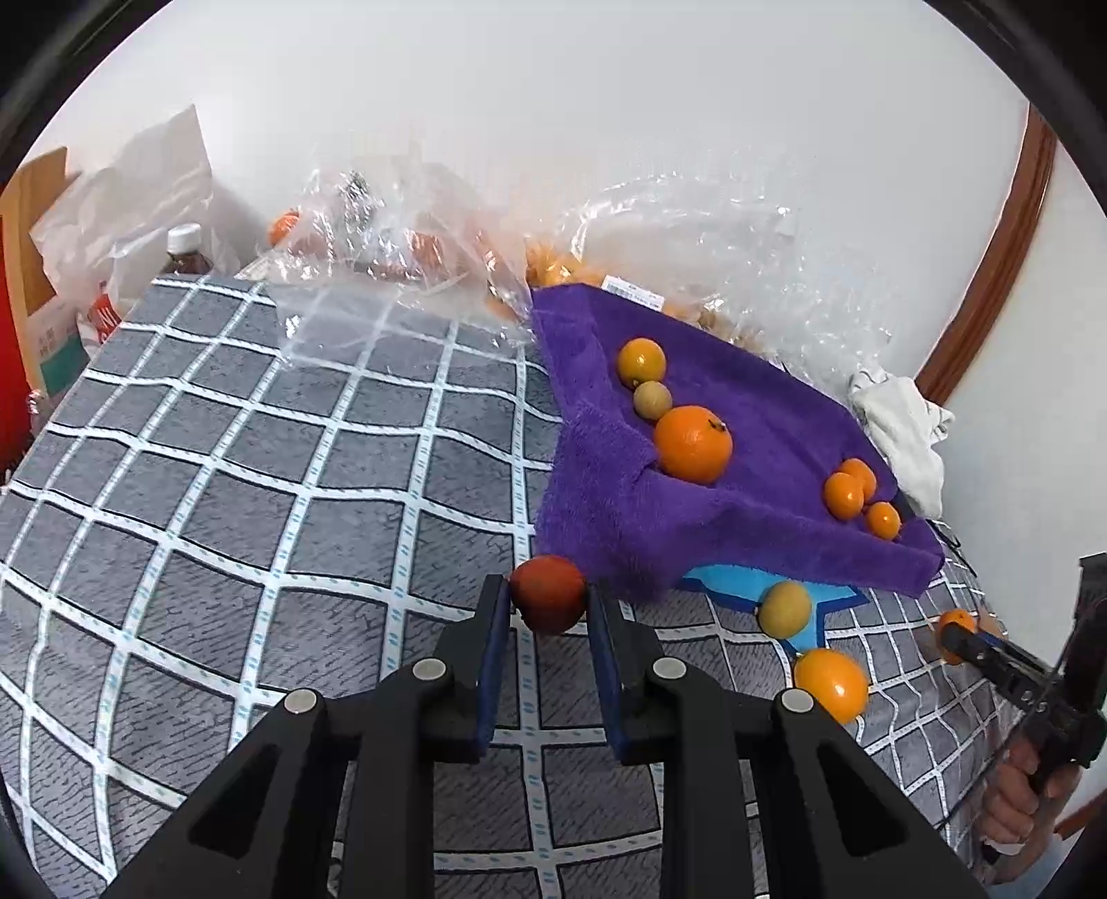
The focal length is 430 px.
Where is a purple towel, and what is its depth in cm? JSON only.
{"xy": [628, 523], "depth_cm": 14.7}
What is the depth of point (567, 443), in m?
0.16
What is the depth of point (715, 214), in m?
0.36
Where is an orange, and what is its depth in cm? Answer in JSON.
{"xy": [693, 441], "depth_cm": 19.8}
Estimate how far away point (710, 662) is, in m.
0.15
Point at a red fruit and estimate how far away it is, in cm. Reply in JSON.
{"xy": [547, 585], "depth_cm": 11.3}
